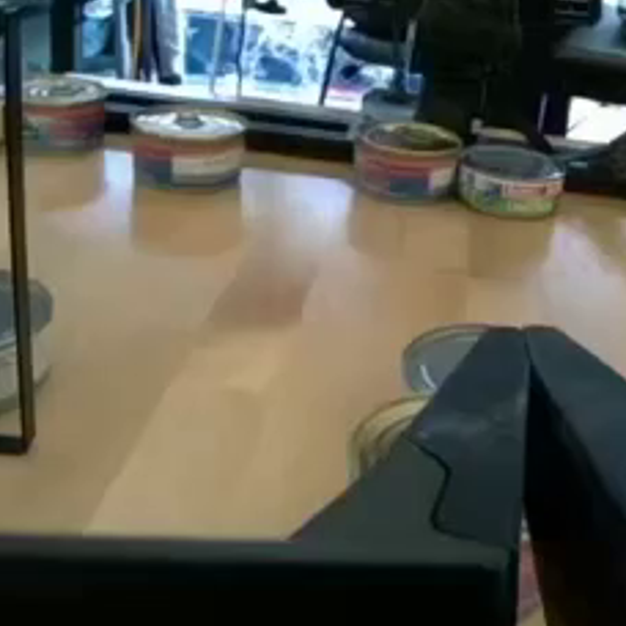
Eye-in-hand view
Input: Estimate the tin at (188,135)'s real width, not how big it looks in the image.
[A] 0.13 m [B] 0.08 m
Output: B
